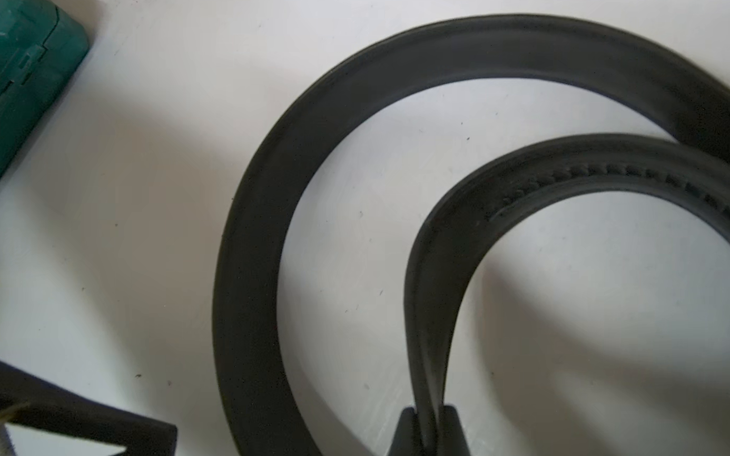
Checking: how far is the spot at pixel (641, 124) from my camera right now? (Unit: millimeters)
119mm
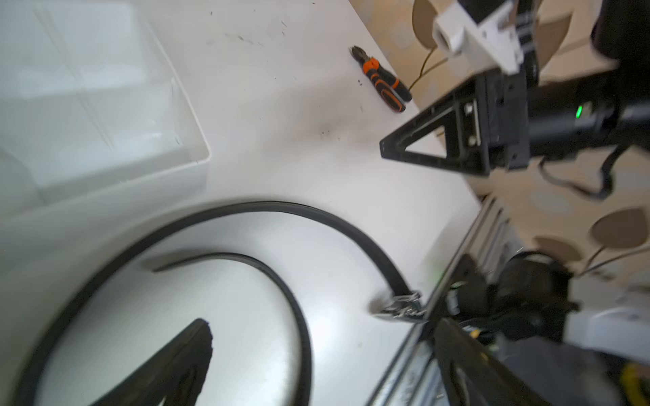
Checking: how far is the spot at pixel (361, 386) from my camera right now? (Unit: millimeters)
266mm
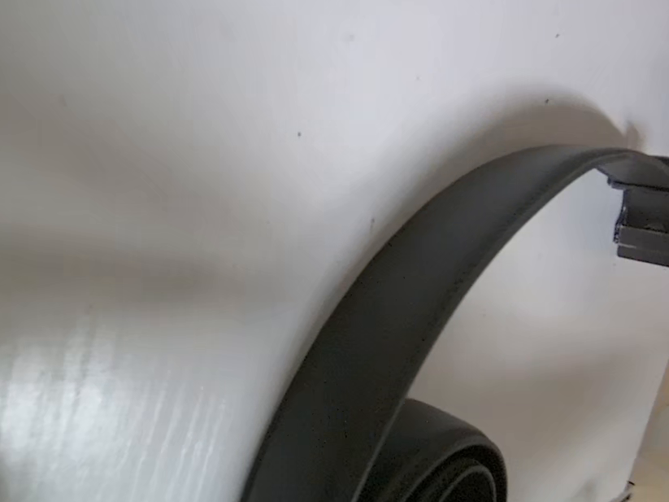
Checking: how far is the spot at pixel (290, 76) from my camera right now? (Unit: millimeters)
124mm
